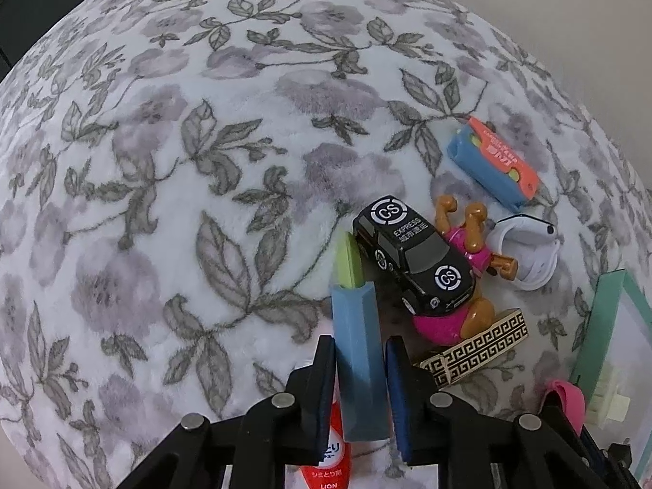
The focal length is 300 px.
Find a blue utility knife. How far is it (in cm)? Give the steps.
Pixel: (358, 352)
Edge pixels: (334, 338), (379, 334)
Span in the image = √((379 − 334)² + (338 − 334)²) = 45 px
Physical span ≈ 1.8 cm
Distance = focal length × physical span ÷ span in the image = 300 × 1.8 ÷ 45 = 12.0 cm
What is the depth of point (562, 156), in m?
0.23
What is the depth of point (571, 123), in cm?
24.5
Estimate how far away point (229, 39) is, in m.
0.18
